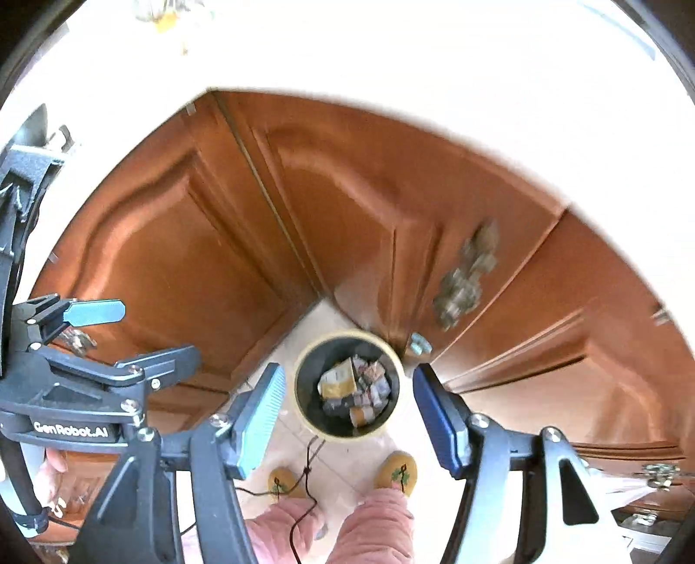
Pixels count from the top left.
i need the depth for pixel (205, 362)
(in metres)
About 0.513 m
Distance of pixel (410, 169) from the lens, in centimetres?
About 13.3 cm
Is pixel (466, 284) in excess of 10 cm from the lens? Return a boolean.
True
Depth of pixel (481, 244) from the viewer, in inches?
About 5.3 in
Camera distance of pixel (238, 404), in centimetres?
About 8.8 cm
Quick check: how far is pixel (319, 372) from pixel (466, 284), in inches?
About 19.3 in
